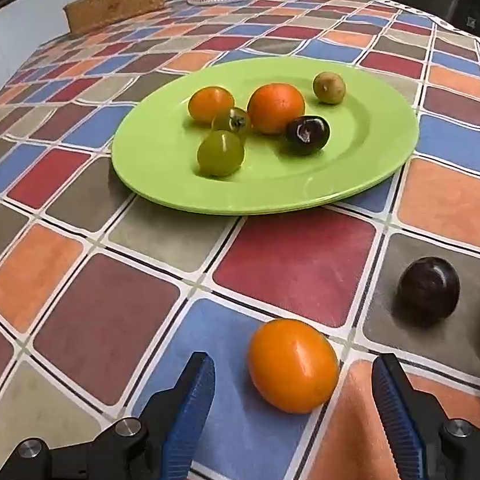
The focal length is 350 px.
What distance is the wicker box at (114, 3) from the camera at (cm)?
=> ~58.0cm.
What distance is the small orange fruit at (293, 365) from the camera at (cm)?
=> ~11.6cm.
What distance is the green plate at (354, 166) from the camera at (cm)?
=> ~19.2cm.
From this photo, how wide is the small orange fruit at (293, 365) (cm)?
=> ~3.4cm.
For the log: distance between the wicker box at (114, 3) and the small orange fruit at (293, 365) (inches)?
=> ~36.2in.
